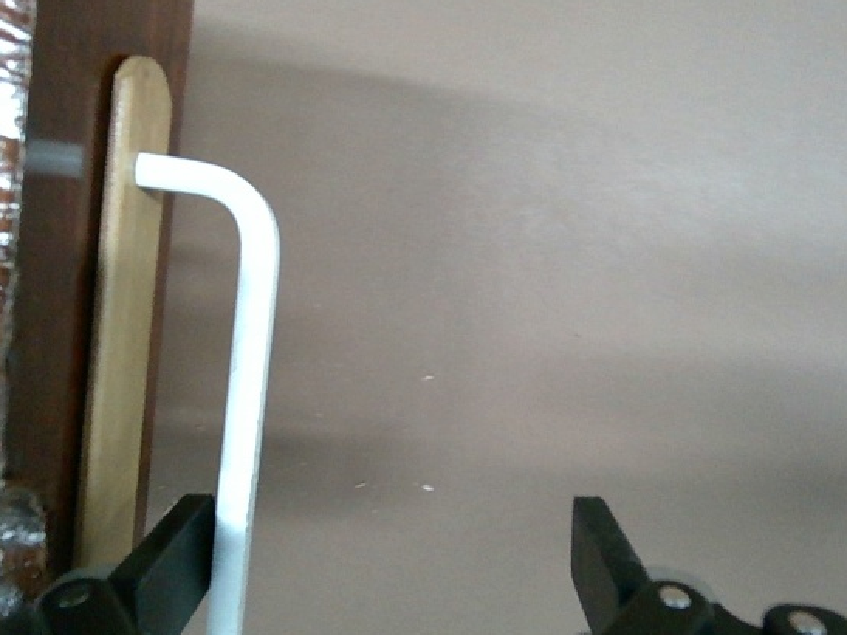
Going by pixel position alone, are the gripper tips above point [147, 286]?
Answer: no
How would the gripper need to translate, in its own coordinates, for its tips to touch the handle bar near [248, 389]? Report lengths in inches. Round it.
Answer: left by 1, up by 2, back by 1
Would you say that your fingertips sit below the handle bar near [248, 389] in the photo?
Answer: yes
